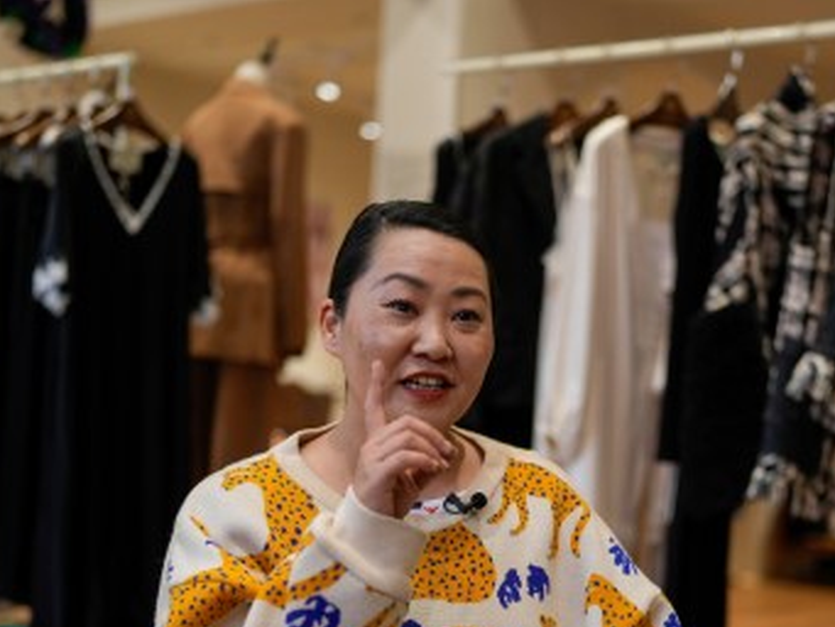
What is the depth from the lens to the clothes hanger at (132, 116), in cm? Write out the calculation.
Opposite edges: (88, 114), (161, 129)
Real size parallel to the image plane ~ 19.2 cm
Size in the image = sqrt((161 - 88)**2 + (129 - 114)**2) = 75 px
Focal length ~ 1460 px
Depth = focal length * real size / size in the image = 1460 * 19.2 / 75 = 373.8 cm
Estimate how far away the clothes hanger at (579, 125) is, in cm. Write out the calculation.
Opposite edges: (552, 125), (618, 114)
Real size parallel to the image plane ~ 15.0 cm
Size in the image = sqrt((618 - 552)**2 + (125 - 114)**2) = 67 px
Depth = focal length * real size / size in the image = 1460 * 15.0 / 67 = 326.9 cm
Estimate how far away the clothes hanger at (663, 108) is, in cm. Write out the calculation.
Opposite edges: (632, 119), (689, 119)
Real size parallel to the image plane ~ 12.8 cm
Size in the image = 689 - 632 = 57 px
Depth = focal length * real size / size in the image = 1460 * 12.8 / 57 = 327.9 cm
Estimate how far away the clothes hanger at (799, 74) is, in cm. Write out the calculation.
Opposite edges: (816, 47), (784, 108)
Real size parallel to the image plane ~ 14.6 cm
Size in the image = sqrt((816 - 784)**2 + (108 - 47)**2) = 69 px
Depth = focal length * real size / size in the image = 1460 * 14.6 / 69 = 308.9 cm
